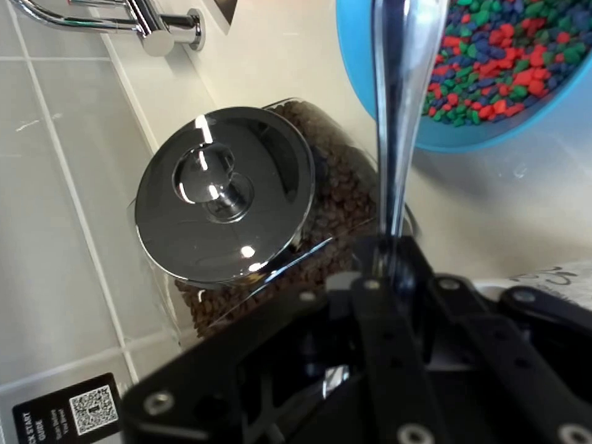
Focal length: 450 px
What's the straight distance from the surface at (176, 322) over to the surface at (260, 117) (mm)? 196 mm
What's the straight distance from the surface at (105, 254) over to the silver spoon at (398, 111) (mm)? 403 mm
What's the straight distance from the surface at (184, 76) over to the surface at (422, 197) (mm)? 426 mm
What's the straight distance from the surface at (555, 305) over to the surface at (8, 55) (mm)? 662 mm
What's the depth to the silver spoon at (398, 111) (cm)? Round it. 13 cm
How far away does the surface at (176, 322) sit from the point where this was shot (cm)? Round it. 39 cm
